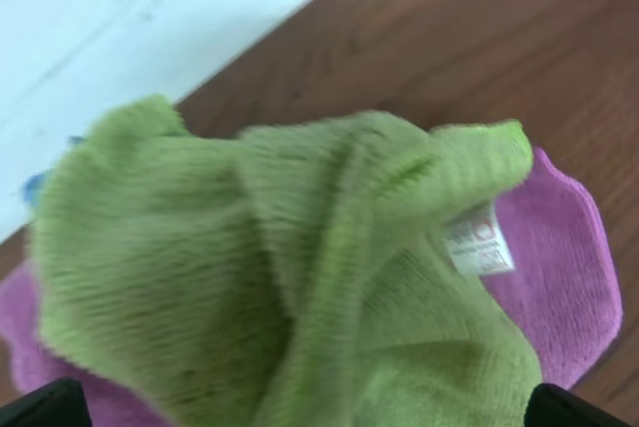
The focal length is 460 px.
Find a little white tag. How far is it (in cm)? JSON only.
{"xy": [476, 240], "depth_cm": 16.0}
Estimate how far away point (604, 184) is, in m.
0.225
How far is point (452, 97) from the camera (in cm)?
26.3
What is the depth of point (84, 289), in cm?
12.8
